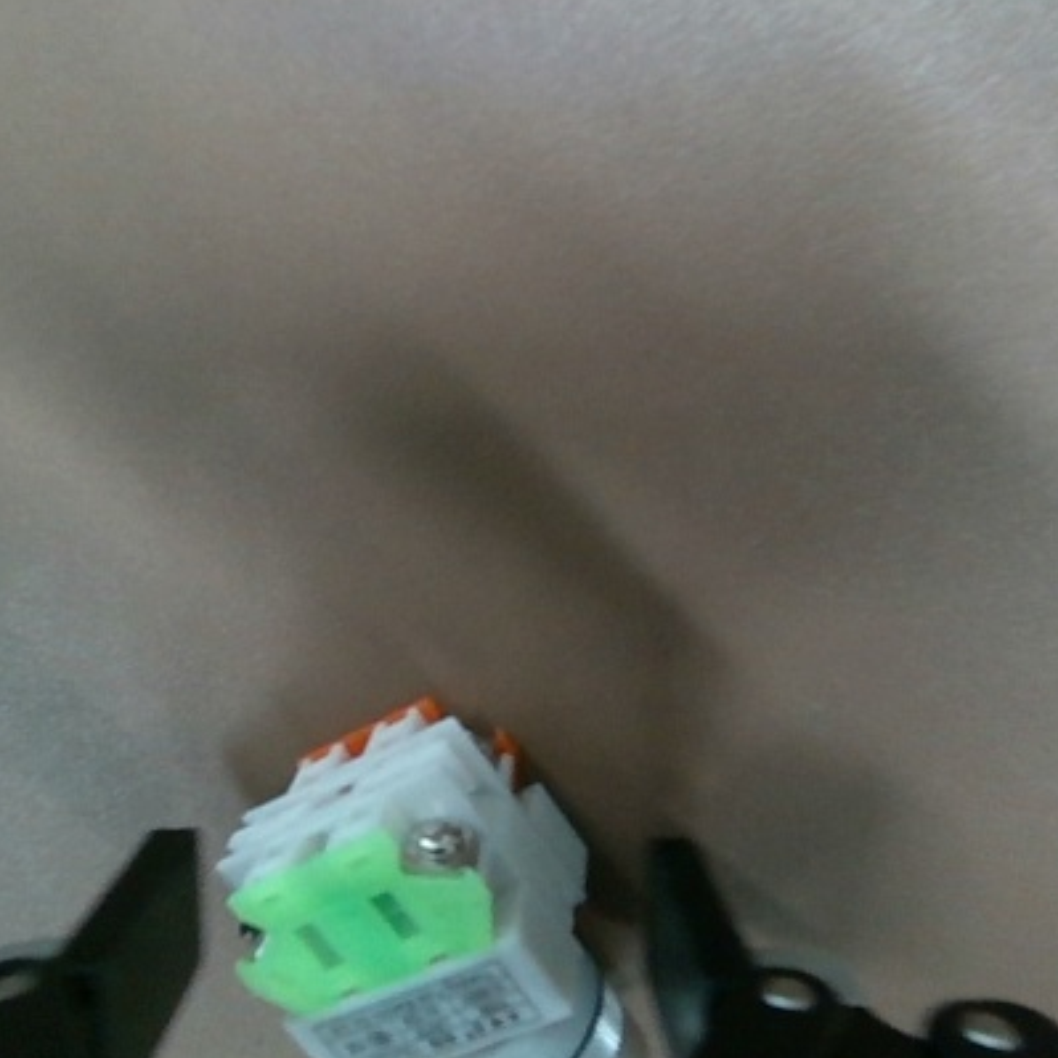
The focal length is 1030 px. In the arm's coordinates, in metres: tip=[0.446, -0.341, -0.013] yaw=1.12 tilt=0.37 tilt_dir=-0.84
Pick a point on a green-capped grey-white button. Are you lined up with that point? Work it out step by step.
Green-capped grey-white button: at (412, 940)
Where the gripper would land: (421, 877)
Error right in the picture ≈ 0.005 m
Error up in the picture ≈ 0.021 m, after correcting for the viewing angle (in raw pixels, the point is below the landing spot)
Picture right, in the arm's axes = (cos(yaw), sin(yaw)) = (cos(1.12), sin(1.12)) = (0.436, 0.900)
Picture up, in the arm's axes = (-sin(yaw), cos(yaw)) = (-0.900, 0.436)
Move = error right · picture right + error up · picture up = 0.005 · (0.436, 0.900) + 0.021 · (-0.900, 0.436) = (-0.017, 0.014) m
New position = tip + move = (0.446, -0.341) + (-0.017, 0.014) = (0.429, -0.327) m
Distance to move = √((-0.017)² + 0.014²) = 0.022 m
Lined up (within 0.02 m)? 0.022 ≥ 0.02, so no
